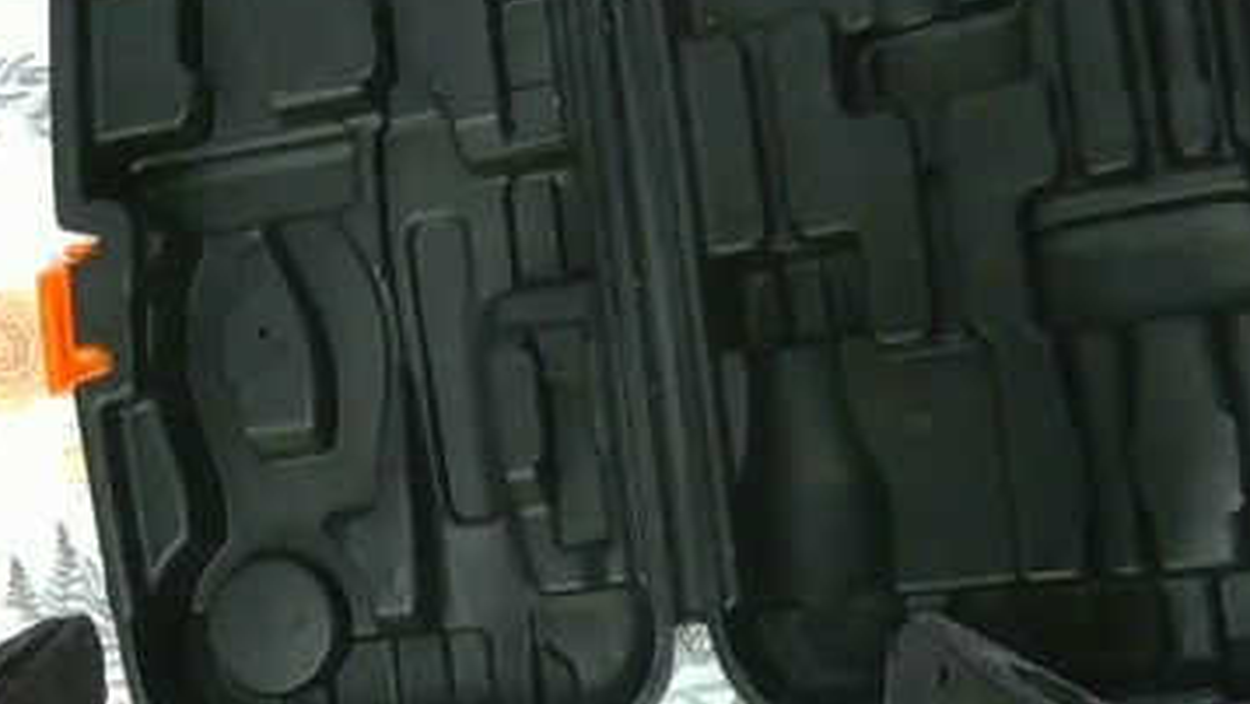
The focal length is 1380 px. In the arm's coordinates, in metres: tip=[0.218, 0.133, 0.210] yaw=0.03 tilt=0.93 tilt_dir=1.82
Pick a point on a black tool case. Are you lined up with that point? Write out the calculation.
Black tool case: pixel (768, 194)
Where the gripper would land, going straight down: (716, 566)
Offset right in the picture ≈ 0.012 m
Offset up in the picture ≈ 0.086 m
Picture right, in the arm's axes = (cos(yaw), sin(yaw)) = (cos(0.03), sin(0.03)) = (1.000, 0.030)
Picture up, in the arm's axes = (-sin(yaw), cos(yaw)) = (-0.030, 1.000)
Move = offset right · picture right + offset up · picture up = 0.012 · (1.000, 0.030) + 0.086 · (-0.030, 1.000) = (0.009, 0.086) m
New position = tip + move = (0.218, 0.133) + (0.009, 0.086) = (0.227, 0.219) m
Length of the move = √(0.009² + 0.086²) = 0.086 m
Lined up (within 0.02 m)? 0.086 ≥ 0.02, so no
